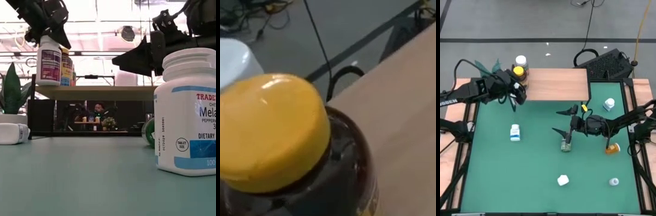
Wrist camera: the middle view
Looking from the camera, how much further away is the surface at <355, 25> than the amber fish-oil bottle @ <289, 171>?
Approx. 215.8 cm.
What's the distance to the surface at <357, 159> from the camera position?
Approx. 12.9 cm.
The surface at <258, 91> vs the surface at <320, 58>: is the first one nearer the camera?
Yes.
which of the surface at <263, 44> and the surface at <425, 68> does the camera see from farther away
The surface at <263, 44>.
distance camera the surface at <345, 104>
Approx. 29.3 cm.
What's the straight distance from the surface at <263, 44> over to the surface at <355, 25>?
Approx. 70.2 cm.
